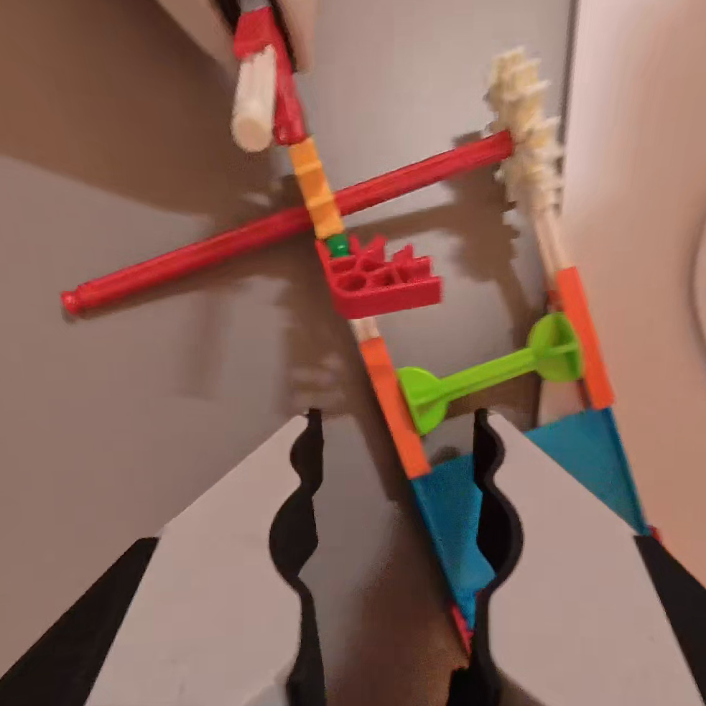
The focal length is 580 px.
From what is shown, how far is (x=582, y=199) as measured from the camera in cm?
17.6

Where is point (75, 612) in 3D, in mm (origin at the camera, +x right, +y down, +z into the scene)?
(-37, 36, 76)

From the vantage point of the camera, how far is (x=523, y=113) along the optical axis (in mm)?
155

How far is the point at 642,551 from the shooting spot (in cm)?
8.2

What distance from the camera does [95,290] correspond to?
0.157m

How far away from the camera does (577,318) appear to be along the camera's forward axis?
0.499ft

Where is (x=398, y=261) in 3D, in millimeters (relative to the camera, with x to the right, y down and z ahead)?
(11, -17, 129)

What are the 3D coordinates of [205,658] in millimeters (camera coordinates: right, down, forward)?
(-18, 39, 68)

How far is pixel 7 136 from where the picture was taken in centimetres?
16.8

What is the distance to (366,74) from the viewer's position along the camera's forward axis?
0.590 ft

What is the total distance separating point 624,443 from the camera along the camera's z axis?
0.539ft

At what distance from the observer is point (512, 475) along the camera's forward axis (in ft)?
0.337
